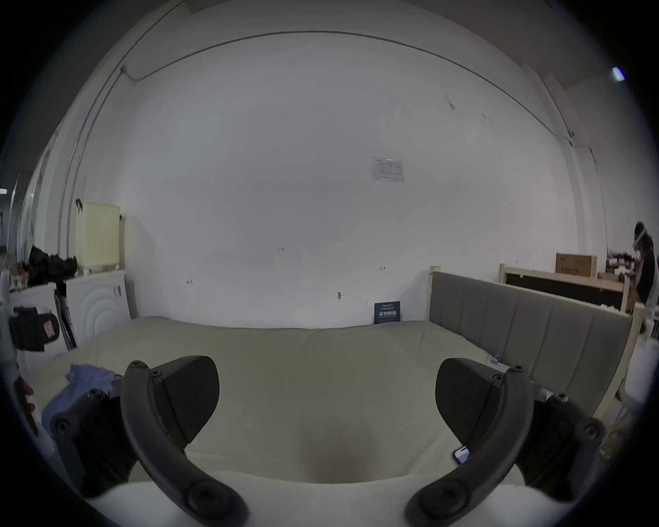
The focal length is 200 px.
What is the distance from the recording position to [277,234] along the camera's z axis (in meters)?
1.10

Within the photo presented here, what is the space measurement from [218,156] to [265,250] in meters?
0.72

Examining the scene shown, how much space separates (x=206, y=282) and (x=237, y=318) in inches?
11.91

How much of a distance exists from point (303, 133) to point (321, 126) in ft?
0.43

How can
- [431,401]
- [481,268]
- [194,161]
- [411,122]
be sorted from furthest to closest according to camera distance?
[481,268] → [411,122] → [194,161] → [431,401]

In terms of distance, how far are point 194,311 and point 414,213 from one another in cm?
159.6

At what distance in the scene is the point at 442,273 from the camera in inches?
39.98

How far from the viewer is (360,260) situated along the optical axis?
115.8 cm

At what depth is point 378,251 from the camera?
1.17m

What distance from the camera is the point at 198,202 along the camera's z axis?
3.382ft

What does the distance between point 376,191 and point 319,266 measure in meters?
0.58

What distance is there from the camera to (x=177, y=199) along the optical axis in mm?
1010

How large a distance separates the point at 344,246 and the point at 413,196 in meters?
0.58

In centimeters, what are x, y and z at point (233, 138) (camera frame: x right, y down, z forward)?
(-63.1, -82.6, 101.7)

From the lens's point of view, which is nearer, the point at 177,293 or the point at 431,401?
the point at 431,401

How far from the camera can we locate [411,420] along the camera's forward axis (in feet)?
1.25

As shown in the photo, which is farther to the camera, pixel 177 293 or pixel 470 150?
pixel 470 150

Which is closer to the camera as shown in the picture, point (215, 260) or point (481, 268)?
point (215, 260)

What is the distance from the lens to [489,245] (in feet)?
4.09

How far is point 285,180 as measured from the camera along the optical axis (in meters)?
1.08

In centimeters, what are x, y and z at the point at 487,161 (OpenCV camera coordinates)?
(139.4, -90.9, 119.2)

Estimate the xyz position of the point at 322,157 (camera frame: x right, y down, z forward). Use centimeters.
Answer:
(-4.6, -65.8, 109.1)

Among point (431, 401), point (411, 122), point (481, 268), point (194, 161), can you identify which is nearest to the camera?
point (431, 401)
